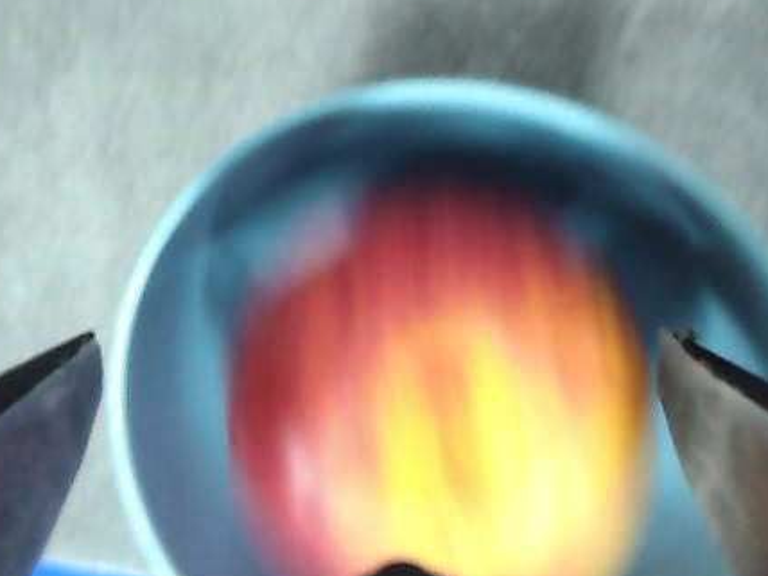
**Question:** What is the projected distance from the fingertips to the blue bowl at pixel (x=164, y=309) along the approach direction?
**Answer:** 1.7 cm

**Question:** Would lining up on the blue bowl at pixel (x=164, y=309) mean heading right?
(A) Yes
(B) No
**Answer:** B

